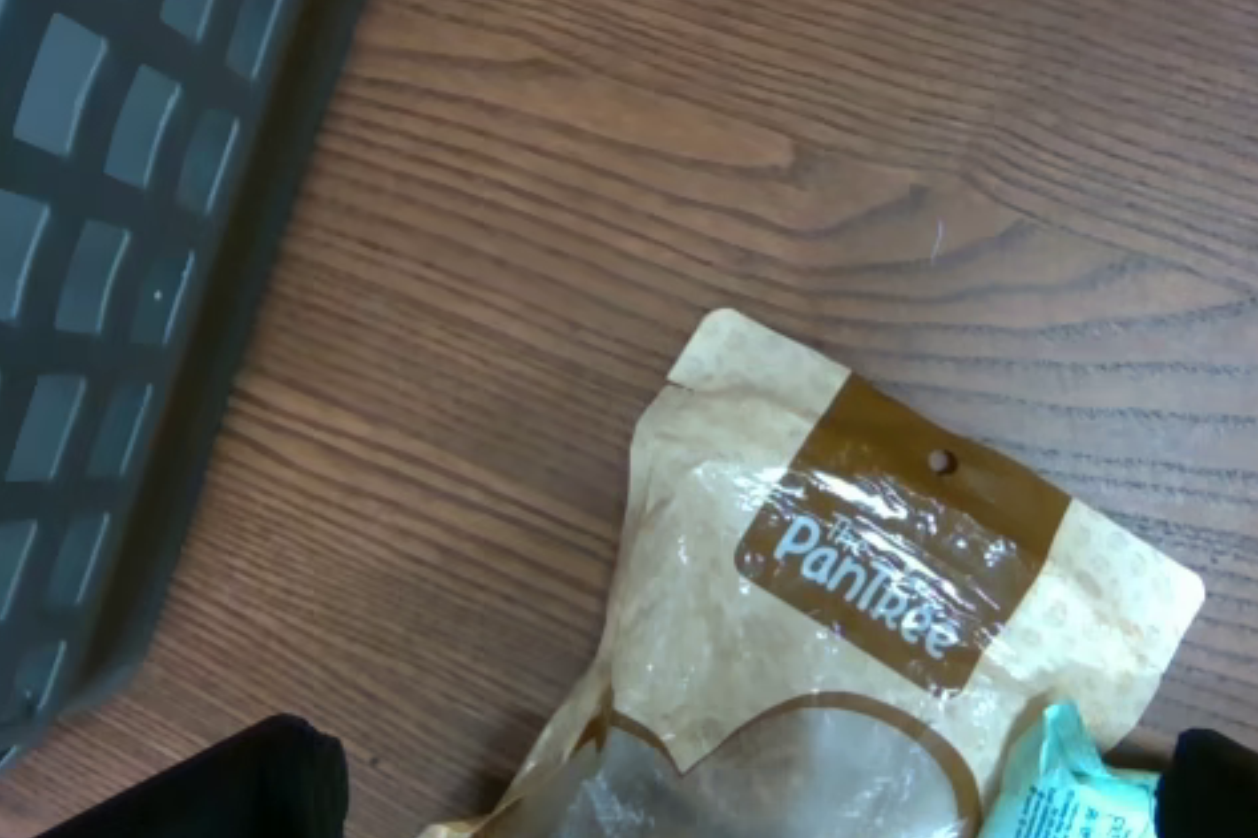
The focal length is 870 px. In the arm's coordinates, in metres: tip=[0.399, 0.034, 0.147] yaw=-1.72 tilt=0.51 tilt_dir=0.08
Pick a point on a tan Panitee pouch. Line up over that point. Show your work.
Tan Panitee pouch: at (873, 594)
Going straight down, the gripper lands at: (803, 615)
Gap right in the image ≈ 0.018 m
Gap up in the image ≈ 0.005 m
Image right, in the arm's axes = (cos(yaw), sin(yaw)) = (cos(-1.72), sin(-1.72)) = (-0.149, -0.989)
Image up, in the arm's axes = (-sin(yaw), cos(yaw)) = (0.989, -0.149)
Move = gap right · image right + gap up · image up = 0.018 · (-0.149, -0.989) + 0.005 · (0.989, -0.149) = (0.002, -0.019) m
New position = tip + move = (0.399, 0.034) + (0.002, -0.019) = (0.401, 0.015) m
Length of the move = √(0.002² + (-0.019)²) = 0.019 m
Lined up before moving (within 0.02 m)? 0.019 < 0.02, so yes
